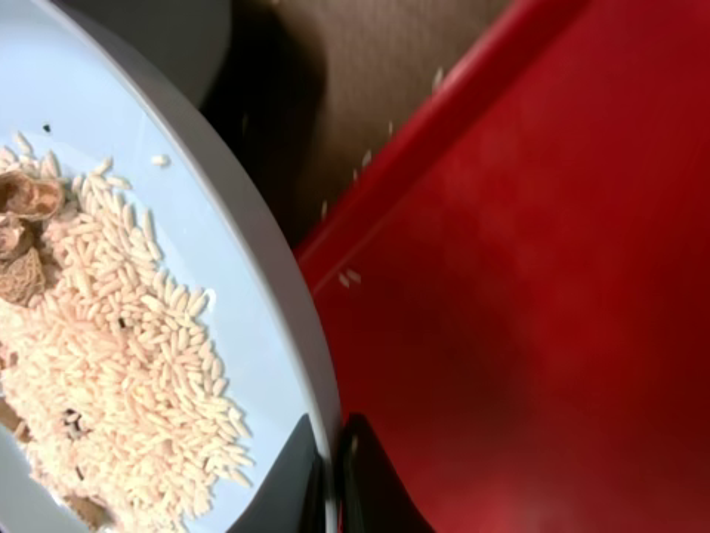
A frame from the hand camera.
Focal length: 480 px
> Of the spot at pixel (343,467) and the spot at pixel (511,319), which one is farther from the camera?
Farther: the spot at pixel (511,319)
> Please compare the spot at pixel (299,478) and the spot at pixel (522,184) and say which is nearer to the camera.
The spot at pixel (299,478) is closer to the camera.
> Distance of the spot at pixel (687,308) from the lens?
Depth: 15.9 cm.
> I'd like the distance from the camera to the spot at pixel (697,246).
Depth: 15.3 cm.
> Looking at this photo, what's the depth of the spot at pixel (608,42)?
The depth is 14.5 cm.
> In three-dimensional space, how far apart are the spot at pixel (687,308) and the spot at pixel (608,42)?
About 8.8 cm, straight-line.
